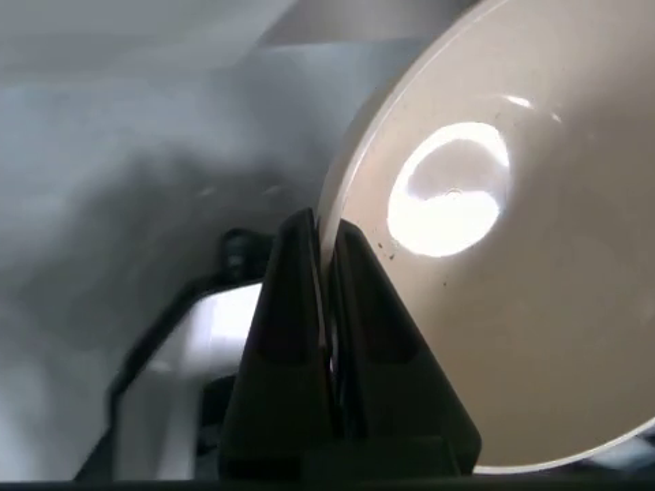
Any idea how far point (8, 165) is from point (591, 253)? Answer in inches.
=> 25.0 inches
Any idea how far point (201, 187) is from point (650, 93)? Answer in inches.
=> 22.5 inches
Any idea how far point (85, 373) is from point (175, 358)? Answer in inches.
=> 11.5 inches
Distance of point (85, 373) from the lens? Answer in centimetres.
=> 63.4 centimetres
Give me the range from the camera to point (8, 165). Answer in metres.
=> 0.536 metres
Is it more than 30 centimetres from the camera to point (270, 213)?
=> Yes
